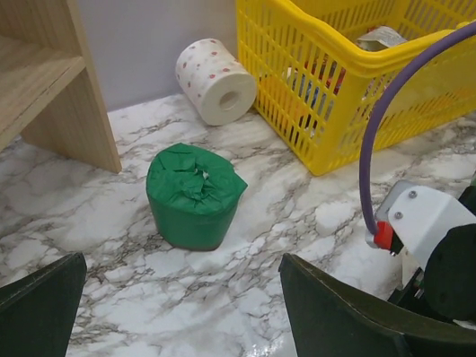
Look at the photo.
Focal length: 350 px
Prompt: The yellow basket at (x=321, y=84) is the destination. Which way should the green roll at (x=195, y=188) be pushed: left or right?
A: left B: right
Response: B

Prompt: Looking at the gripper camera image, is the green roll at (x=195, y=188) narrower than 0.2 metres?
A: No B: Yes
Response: B

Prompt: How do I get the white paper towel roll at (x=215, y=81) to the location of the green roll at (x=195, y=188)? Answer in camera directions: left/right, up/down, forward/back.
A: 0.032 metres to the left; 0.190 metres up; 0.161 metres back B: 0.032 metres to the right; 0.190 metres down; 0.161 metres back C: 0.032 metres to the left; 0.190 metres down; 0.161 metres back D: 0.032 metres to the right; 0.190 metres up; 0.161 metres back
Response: C

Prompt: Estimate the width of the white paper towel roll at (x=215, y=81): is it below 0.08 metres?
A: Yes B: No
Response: B

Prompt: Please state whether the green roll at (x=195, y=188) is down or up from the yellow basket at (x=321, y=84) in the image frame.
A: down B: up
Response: A

